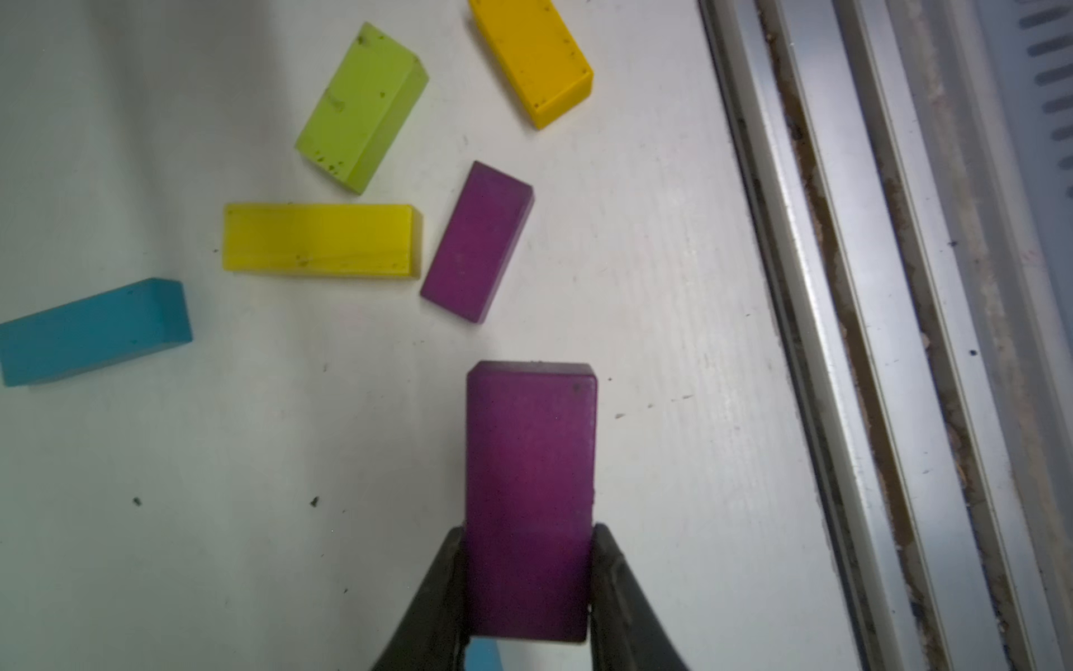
Which of the light blue block located at (128, 322) and the purple block located at (531, 403) is the camera farther from? Answer: light blue block
What is the longest measurement of the purple block located at (531, 403)? Give it in inches. Answer: 2.3
For a 3 inches opening, is the purple block located at (531, 403) narrow enough? (Y/N) Answer: Y
From the camera, how far is the yellow block located at (523, 29)? Give it in inches. Answer: 6.2
